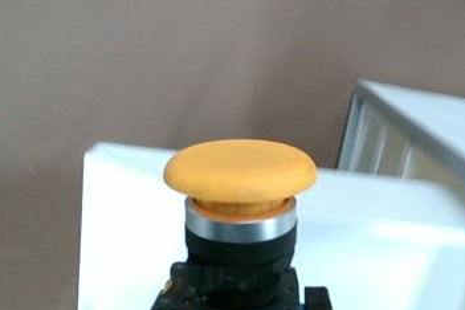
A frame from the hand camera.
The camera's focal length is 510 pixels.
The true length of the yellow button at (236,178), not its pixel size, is 3.8 cm.
